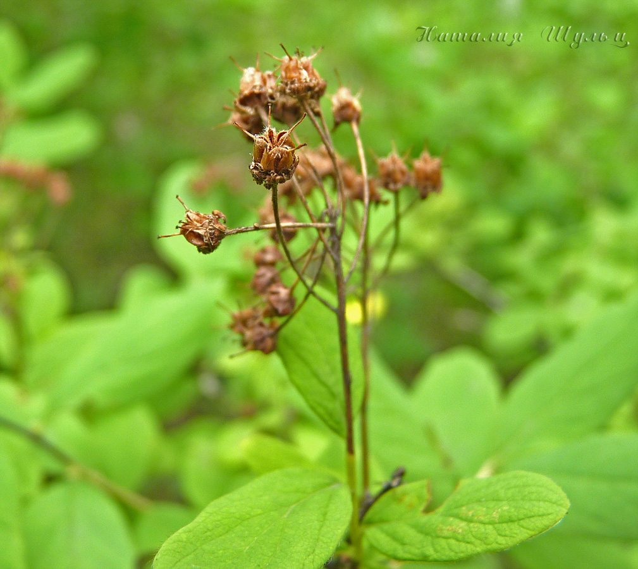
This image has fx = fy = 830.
Operator: what length is the plant stem located at x=348, y=401
Robot: 3.3 cm
Operator: Range to the green leaf located at x=477, y=518?
Robot: 7.6 cm
